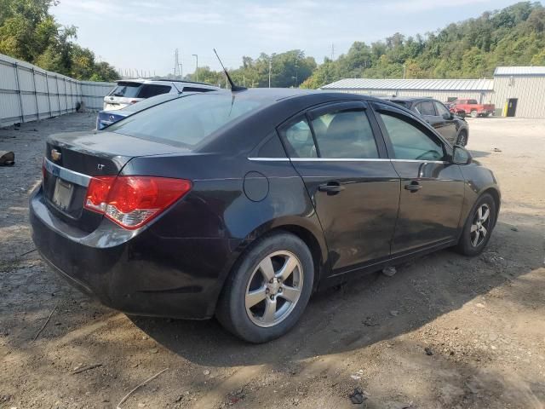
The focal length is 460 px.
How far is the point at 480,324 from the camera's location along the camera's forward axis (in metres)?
3.43

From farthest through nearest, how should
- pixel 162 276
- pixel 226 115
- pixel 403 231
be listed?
pixel 403 231 > pixel 226 115 > pixel 162 276

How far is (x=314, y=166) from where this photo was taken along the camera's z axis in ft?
10.2

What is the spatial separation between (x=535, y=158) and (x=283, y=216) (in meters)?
13.2

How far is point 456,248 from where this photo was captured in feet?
15.7

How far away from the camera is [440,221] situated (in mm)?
4113

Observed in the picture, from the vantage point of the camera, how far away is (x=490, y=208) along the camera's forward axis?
194 inches

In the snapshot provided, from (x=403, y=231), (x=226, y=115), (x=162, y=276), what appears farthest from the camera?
(x=403, y=231)

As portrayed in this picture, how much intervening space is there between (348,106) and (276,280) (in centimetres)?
148

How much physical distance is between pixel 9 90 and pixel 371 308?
17478 mm

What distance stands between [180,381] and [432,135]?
10.0ft

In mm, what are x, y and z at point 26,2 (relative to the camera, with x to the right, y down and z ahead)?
(-22069, -18091, 41125)

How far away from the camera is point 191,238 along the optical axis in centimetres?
251

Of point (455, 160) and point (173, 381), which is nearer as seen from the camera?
point (173, 381)

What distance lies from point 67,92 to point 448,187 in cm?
2881

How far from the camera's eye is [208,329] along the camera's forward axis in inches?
124

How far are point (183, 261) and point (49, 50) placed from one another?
41.5 m

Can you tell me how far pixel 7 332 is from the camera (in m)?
2.97

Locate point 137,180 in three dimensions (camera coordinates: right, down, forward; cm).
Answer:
(-72, -13, 243)

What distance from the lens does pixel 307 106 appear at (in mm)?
3230

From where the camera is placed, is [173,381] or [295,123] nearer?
[173,381]

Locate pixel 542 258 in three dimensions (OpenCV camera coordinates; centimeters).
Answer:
(289, 58, 490)

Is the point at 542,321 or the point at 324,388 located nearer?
the point at 324,388
